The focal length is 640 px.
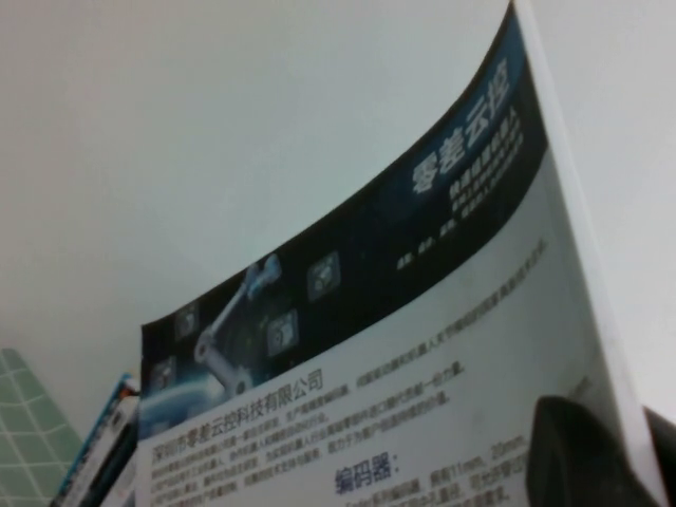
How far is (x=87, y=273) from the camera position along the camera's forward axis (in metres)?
0.637

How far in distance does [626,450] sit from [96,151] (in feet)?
1.962

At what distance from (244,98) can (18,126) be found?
0.251 metres

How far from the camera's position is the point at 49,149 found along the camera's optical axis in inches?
24.94

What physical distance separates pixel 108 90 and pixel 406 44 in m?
0.286

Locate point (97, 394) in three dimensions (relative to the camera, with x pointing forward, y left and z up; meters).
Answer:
(0.643, 0.232, -0.133)

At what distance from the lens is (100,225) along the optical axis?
62.4 centimetres

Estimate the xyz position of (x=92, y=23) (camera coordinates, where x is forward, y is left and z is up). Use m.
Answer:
(0.600, 0.221, 0.222)

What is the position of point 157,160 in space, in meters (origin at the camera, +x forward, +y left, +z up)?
(0.593, 0.159, 0.094)

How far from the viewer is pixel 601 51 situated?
0.414 m

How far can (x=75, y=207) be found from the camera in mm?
632

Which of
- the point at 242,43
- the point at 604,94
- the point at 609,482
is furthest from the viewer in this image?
the point at 242,43

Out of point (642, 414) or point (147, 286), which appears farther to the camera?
point (147, 286)

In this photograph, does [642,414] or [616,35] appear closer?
[642,414]

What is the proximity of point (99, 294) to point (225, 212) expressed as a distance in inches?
6.54

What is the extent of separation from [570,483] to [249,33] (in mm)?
527

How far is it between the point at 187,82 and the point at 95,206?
0.155m

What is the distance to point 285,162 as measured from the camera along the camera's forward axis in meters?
0.545

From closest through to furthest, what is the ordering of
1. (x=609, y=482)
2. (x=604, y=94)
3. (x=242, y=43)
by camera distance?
(x=609, y=482)
(x=604, y=94)
(x=242, y=43)

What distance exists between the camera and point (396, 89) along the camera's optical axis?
1.656ft

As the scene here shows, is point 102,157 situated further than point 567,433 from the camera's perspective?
Yes

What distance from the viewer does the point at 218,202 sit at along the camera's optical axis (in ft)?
1.881

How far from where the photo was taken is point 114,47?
23.42 inches
